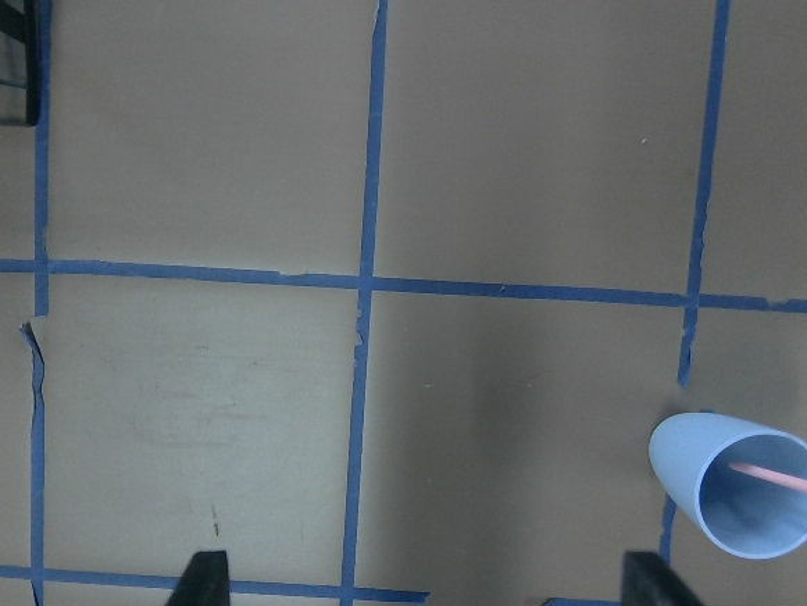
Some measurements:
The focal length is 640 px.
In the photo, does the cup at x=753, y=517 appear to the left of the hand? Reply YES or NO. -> NO
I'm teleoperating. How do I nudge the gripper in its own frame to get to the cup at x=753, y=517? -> 0.239 meters to the right, 0.092 meters down, 0.257 meters forward
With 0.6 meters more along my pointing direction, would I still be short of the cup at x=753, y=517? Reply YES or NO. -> NO
